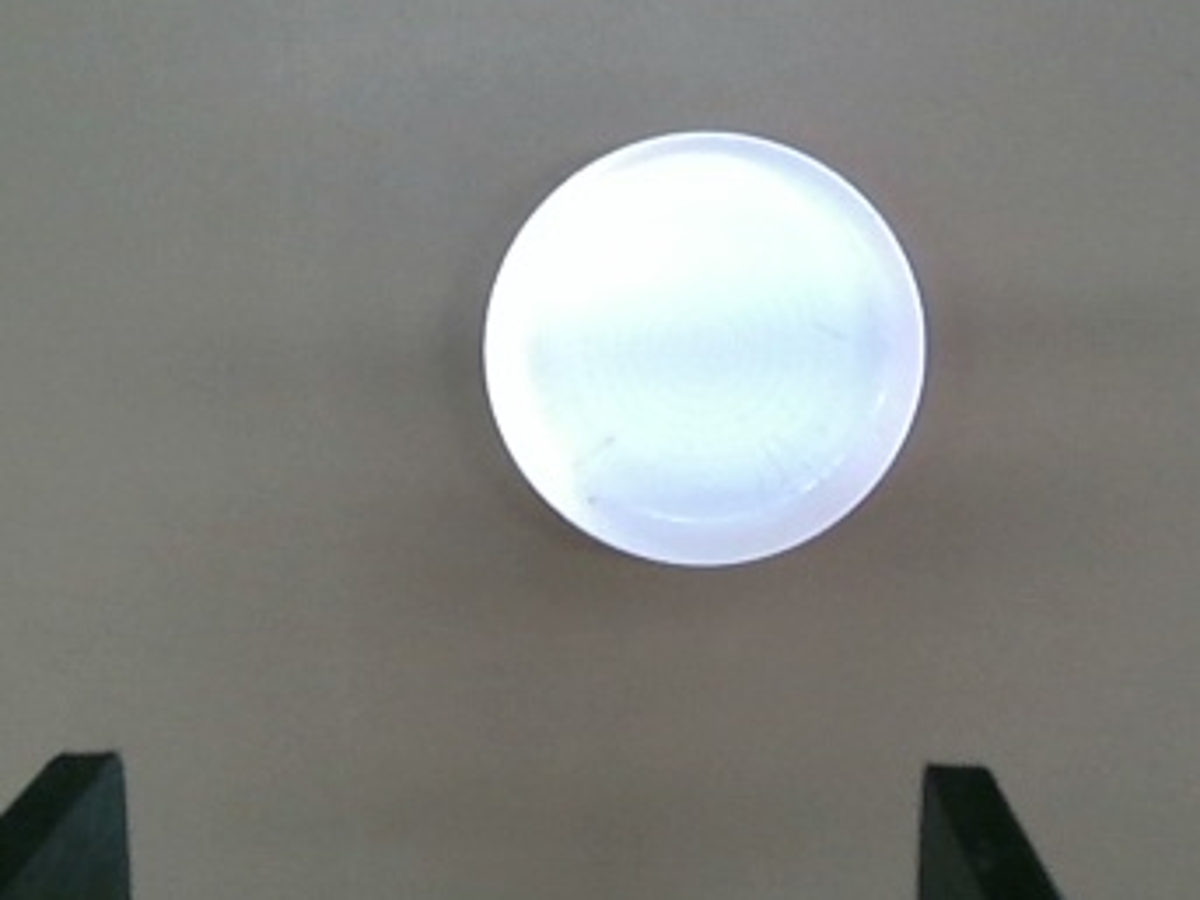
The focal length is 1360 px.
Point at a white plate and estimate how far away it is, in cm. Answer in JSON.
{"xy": [704, 330], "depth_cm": 58.3}
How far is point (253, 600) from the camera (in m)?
0.607
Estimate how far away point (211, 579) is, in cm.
60.5
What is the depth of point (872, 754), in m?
0.614
